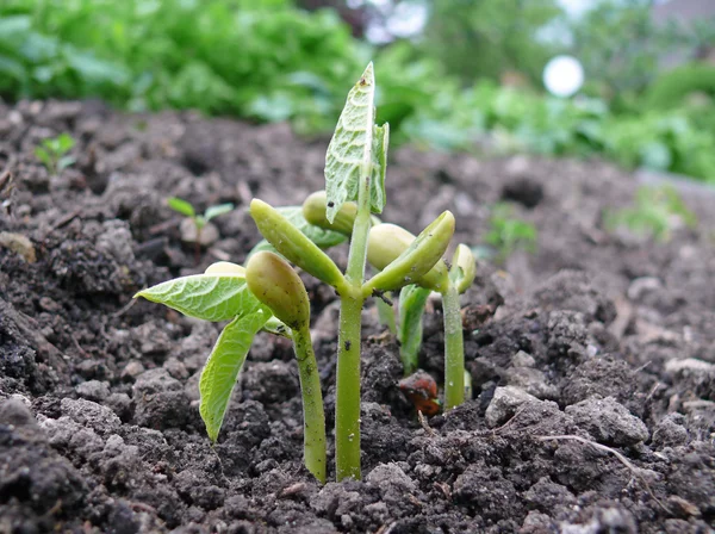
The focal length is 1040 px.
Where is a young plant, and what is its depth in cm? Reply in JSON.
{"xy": [350, 285], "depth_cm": 16.8}
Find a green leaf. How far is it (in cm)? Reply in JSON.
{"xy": [356, 150], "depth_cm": 17.5}
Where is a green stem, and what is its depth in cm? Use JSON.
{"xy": [353, 335], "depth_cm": 17.0}
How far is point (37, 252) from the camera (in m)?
0.224
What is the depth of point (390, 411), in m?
0.199
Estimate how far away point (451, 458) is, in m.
0.180
